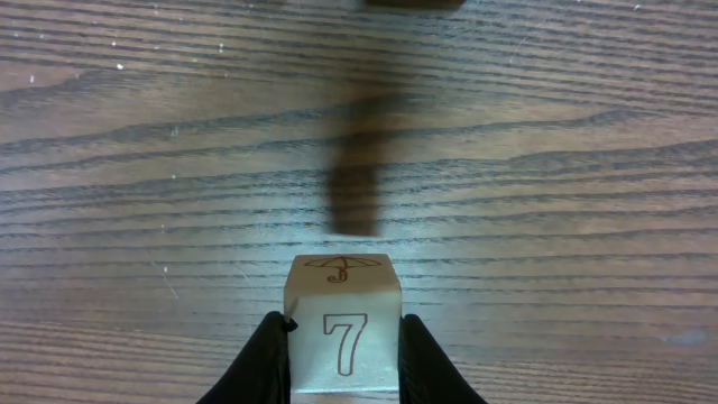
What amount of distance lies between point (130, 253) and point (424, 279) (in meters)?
0.125

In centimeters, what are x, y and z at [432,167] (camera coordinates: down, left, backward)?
(-1.2, -2.8, -13.2)

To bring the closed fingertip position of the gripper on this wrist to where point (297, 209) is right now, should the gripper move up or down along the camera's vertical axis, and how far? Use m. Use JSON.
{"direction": "up", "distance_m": 0.031}

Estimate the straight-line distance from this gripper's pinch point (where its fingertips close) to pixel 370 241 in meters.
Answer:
0.055

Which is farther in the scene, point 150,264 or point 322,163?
point 150,264

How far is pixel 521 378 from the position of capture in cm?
17.4

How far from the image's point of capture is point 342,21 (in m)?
0.114

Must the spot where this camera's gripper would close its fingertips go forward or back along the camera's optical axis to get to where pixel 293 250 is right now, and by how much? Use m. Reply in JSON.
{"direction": "forward", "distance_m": 0.055}

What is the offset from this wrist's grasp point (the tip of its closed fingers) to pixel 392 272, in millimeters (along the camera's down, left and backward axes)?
(-15, -10, -6)

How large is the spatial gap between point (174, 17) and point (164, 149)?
0.150 ft

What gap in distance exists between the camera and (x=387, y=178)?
13.5 cm

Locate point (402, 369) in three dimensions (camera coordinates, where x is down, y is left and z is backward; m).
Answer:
(0.040, -0.011, -0.086)

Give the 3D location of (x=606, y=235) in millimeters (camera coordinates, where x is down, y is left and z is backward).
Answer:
(13, -97, -140)

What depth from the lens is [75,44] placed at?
0.120 meters

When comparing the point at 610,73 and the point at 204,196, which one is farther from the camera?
the point at 204,196

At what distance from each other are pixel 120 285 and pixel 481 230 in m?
0.158

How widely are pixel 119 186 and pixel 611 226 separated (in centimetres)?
19.1

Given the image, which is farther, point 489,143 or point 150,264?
point 150,264

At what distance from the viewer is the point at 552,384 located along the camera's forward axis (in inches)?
6.86

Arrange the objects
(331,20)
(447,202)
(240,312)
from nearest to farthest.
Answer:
(331,20) → (447,202) → (240,312)

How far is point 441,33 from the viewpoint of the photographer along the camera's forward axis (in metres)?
0.114

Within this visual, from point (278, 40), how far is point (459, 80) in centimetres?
6.0

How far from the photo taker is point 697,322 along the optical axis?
15.5 cm

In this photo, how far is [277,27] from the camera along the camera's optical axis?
0.378 ft

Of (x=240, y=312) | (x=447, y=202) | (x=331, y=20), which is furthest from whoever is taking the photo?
(x=240, y=312)

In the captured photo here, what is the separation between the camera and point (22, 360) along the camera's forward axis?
0.184m

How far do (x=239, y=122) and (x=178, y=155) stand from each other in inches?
1.08
